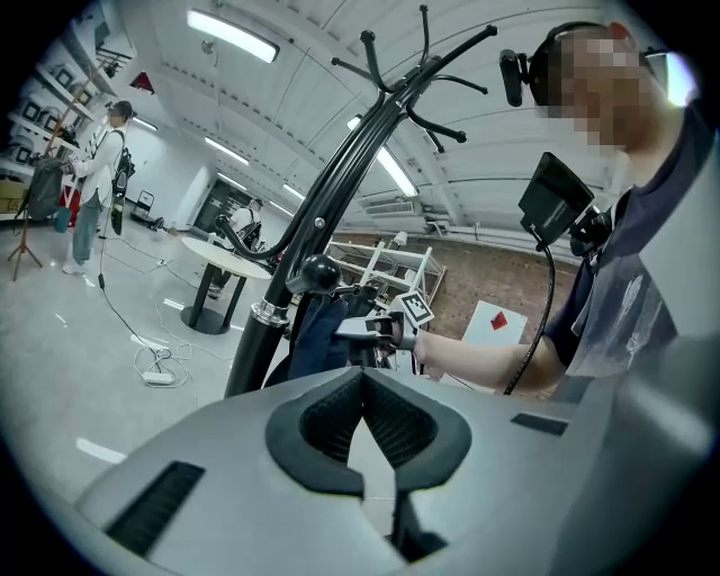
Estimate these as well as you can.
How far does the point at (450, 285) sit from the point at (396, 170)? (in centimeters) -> ~182.0 centimeters
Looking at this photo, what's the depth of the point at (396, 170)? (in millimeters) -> ~1753 millimeters
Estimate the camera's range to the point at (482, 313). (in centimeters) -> ~151.1 centimeters
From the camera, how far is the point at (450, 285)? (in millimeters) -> ~2470 millimeters
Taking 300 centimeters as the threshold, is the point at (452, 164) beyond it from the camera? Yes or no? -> No
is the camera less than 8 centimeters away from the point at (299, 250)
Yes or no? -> No
